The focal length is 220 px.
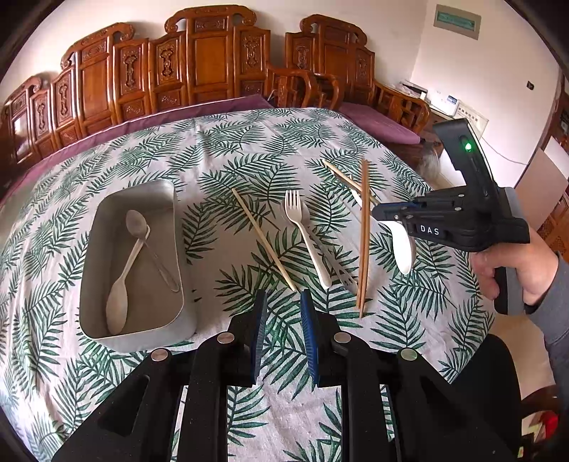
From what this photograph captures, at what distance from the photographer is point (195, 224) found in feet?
0.938

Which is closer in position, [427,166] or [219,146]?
[219,146]

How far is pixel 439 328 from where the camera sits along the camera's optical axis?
21.9cm

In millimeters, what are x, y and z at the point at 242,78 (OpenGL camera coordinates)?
(-235, 935, -974)

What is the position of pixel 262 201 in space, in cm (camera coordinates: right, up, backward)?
(-3.3, 6.2, -32.9)

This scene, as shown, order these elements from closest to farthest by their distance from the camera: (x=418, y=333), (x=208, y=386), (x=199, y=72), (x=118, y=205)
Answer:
(x=208, y=386) → (x=418, y=333) → (x=118, y=205) → (x=199, y=72)

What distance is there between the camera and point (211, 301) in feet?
0.724

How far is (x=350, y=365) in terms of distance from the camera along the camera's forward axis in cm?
6.2

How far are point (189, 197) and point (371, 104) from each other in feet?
5.159

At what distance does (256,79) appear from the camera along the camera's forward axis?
3.305 feet

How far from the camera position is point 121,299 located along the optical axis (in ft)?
0.616

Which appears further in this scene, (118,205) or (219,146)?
(219,146)

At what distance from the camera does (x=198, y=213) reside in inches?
11.78

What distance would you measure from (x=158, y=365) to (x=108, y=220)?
277 mm

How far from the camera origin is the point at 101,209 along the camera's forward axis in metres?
0.220

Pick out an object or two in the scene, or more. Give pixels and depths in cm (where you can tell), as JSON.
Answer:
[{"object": "white plastic fork", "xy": [306, 236], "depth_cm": 28.1}, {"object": "small wire utensil", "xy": [162, 267]}, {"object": "leaf-print tablecloth", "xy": [228, 149], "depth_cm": 42.5}, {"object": "grey rectangular metal tin", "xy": [167, 331], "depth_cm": 15.3}, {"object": "cream plastic spoon", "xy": [401, 245], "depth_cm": 22.1}, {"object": "pale spoon", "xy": [123, 281], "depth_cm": 20.0}]

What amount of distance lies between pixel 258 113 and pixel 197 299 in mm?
582

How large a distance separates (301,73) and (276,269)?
0.815m
